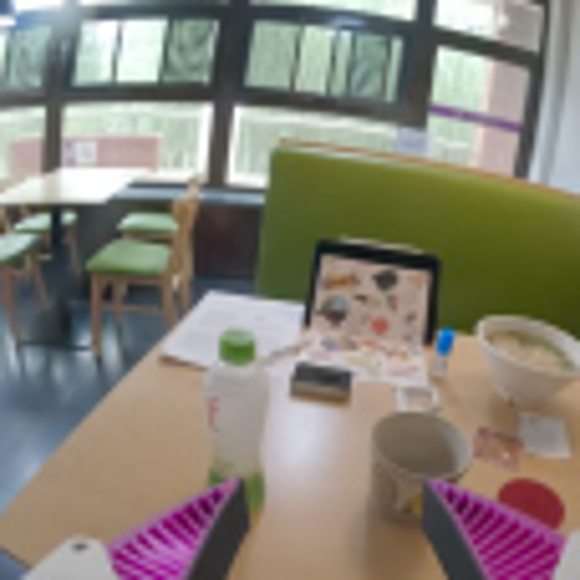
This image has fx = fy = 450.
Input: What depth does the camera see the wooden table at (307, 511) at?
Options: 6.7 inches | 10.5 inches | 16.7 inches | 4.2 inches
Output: 16.7 inches
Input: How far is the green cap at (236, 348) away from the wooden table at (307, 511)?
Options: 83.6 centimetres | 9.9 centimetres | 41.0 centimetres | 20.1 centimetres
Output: 20.1 centimetres
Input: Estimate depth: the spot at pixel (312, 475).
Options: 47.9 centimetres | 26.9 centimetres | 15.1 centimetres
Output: 47.9 centimetres
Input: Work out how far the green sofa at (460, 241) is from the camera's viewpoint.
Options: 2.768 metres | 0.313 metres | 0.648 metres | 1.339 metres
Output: 1.339 metres
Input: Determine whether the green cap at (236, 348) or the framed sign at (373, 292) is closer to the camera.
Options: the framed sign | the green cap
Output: the green cap
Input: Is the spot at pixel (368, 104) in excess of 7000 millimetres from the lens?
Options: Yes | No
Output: No
